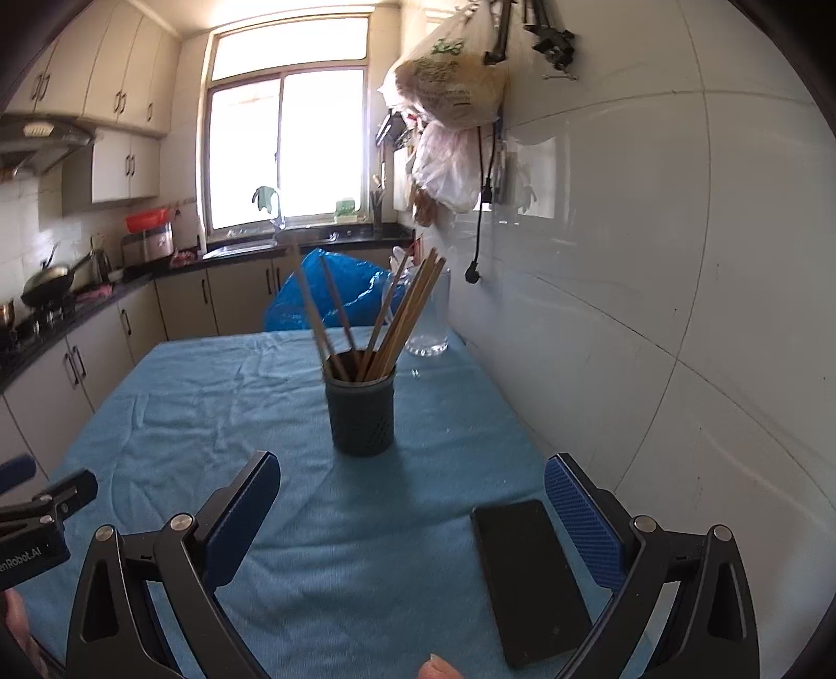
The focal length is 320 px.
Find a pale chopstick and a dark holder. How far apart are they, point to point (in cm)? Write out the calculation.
Pale chopstick: pixel (329, 279), depth ~ 36.1 cm
Dark holder: pixel (361, 409), depth ~ 31.9 cm
Difference across the image ~ 15.2 cm
Depth difference = 36.1 - 31.9 = 4.2 cm
Total distance = sqrt(difference across the image**2 + depth difference**2) = sqrt(15.2**2 + 4.2**2) = 15.8 cm
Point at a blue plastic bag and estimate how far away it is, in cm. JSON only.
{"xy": [358, 279], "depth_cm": 91.3}
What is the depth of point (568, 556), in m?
0.224
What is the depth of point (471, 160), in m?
0.646
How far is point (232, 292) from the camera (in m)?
1.435
